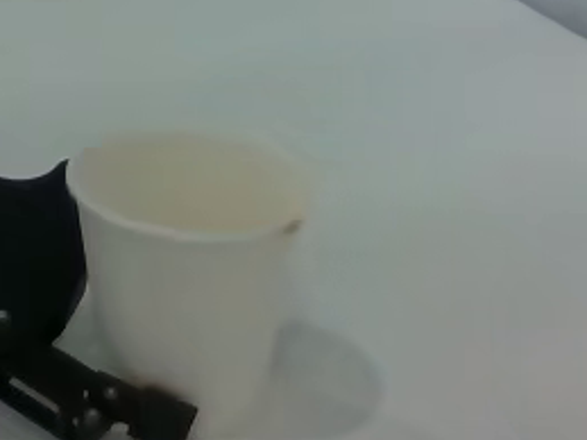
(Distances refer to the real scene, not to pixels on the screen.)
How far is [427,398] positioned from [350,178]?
0.525 ft

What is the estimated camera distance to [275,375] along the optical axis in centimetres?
48.7

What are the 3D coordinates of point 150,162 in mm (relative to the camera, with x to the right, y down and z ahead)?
(-48, -19, 459)

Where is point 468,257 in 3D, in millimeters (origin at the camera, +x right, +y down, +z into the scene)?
(69, 15, 557)

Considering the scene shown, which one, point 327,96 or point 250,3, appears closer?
point 327,96

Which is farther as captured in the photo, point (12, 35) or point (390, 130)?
point (12, 35)

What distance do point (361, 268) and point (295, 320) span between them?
0.04 m

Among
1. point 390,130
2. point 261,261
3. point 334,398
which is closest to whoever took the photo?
point 261,261

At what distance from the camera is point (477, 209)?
1.938ft

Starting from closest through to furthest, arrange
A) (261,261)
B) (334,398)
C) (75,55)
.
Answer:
(261,261) → (334,398) → (75,55)

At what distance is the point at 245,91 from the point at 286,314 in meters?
0.20

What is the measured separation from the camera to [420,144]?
64.4 cm

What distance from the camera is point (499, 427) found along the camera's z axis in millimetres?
464

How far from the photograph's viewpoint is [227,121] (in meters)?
0.67

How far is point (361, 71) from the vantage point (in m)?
0.72

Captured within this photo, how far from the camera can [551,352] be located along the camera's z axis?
1.647 feet

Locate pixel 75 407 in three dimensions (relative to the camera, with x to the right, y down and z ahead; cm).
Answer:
(-6.8, 5.8, 42.8)

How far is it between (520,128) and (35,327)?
0.30 m

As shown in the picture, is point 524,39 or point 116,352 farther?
point 524,39

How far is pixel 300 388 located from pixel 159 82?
10.66 inches

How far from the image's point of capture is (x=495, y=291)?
1.758 ft

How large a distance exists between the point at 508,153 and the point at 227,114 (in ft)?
0.45

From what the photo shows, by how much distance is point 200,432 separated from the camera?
45.0 centimetres
